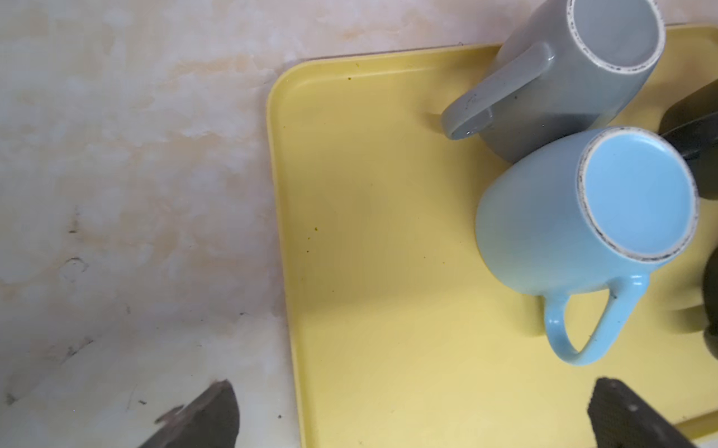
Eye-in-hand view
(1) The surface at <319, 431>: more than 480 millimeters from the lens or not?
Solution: No.
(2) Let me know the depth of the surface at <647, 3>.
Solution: 160 millimeters.
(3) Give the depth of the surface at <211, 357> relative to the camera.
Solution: 235 millimeters.
